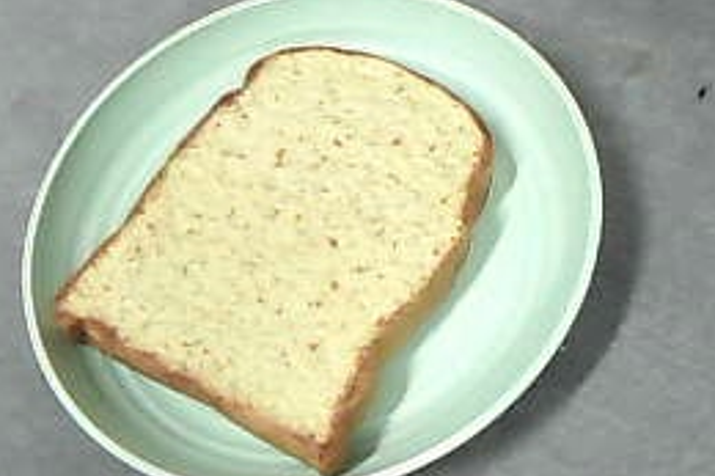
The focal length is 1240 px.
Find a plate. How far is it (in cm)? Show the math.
Position in the image: (501, 323)
Edges: (32, 335), (593, 148)
Size in pixels = √((593 - 32)² + (335 - 148)²) = 591 px
Real size ≈ 19.5 cm
Depth = focal length × real size / size in pixels = 1240 × 19.5 / 591 = 40.9 cm
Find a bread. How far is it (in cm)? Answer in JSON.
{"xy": [295, 235], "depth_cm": 41.3}
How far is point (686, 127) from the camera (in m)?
0.421
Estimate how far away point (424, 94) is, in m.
0.431
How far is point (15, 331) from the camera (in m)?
0.461
